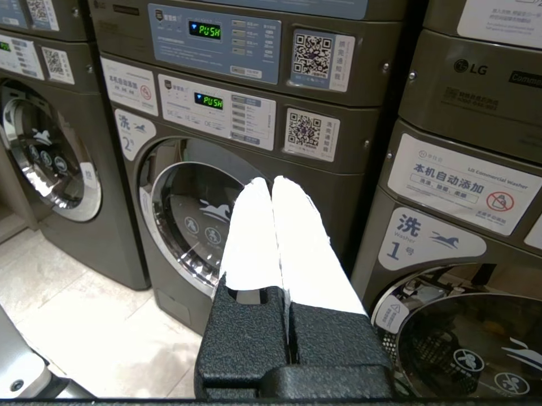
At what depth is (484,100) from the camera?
0.500 m

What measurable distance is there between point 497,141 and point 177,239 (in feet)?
2.799

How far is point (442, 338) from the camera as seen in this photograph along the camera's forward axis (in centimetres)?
76.5

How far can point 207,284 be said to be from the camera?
3.664 feet

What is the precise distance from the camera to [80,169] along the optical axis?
116.5 cm

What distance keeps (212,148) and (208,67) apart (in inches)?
7.31

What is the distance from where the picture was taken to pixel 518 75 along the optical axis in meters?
0.468

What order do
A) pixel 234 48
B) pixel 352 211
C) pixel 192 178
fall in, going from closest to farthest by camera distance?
pixel 234 48
pixel 352 211
pixel 192 178

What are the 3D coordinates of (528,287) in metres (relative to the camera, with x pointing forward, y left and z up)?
(0.612, -0.411, -0.135)

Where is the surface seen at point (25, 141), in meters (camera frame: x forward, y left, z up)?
(1.263, 0.904, 0.228)

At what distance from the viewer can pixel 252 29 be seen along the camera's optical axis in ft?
2.013

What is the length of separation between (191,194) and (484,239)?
0.659 metres

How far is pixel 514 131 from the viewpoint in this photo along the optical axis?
1.645 ft

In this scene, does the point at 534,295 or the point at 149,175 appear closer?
the point at 534,295

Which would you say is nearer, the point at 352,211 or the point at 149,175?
the point at 352,211

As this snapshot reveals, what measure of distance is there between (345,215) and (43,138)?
1.063 metres

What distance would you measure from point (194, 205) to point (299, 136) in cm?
40.7

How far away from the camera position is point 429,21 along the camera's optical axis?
1.657 ft

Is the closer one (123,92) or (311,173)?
(311,173)

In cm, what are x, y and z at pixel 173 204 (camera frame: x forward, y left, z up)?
(102.0, 27.9, -0.4)

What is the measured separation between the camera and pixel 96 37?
80.2 cm

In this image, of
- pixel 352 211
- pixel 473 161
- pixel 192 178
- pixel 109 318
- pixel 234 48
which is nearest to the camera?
pixel 473 161

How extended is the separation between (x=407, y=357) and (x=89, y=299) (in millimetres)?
1224
